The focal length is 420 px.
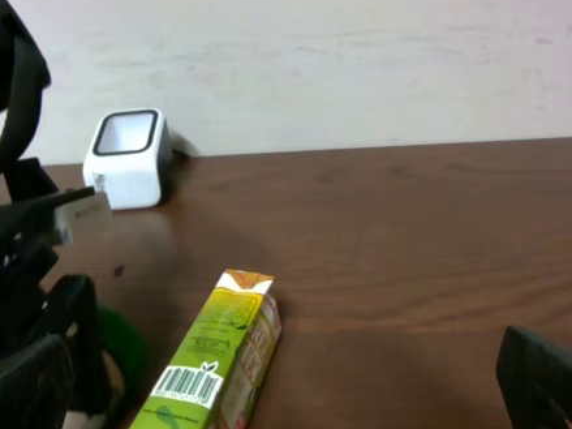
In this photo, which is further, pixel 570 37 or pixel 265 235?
pixel 570 37

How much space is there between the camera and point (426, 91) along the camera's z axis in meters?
0.56

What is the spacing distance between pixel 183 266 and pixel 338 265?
14.6cm

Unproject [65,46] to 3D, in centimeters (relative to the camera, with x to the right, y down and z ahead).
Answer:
(-29.4, -22.5, 55.6)

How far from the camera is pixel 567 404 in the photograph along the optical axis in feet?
0.24

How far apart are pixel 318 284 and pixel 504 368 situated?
0.27 meters

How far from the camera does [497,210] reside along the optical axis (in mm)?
442

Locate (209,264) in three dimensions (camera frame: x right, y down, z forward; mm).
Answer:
(-73, 47, 401)

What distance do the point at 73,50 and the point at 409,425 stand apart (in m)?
0.58

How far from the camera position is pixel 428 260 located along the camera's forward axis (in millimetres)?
381

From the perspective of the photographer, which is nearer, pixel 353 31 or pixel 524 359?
pixel 524 359

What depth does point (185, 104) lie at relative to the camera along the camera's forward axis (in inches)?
23.22

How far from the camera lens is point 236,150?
0.62m

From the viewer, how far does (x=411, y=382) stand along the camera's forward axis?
275 millimetres

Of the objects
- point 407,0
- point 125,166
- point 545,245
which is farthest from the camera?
point 407,0

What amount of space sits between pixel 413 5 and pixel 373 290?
36.2 centimetres

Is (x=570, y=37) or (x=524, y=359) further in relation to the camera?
(x=570, y=37)

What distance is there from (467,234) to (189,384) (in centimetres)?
30.6

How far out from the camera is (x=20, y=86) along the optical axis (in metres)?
0.18

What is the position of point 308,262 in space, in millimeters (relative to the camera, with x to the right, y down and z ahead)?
(20, 44, 391)

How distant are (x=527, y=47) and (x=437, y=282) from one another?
361 mm

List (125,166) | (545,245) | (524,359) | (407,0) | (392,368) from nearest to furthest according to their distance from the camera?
1. (524,359)
2. (392,368)
3. (545,245)
4. (125,166)
5. (407,0)

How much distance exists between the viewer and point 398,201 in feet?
1.55
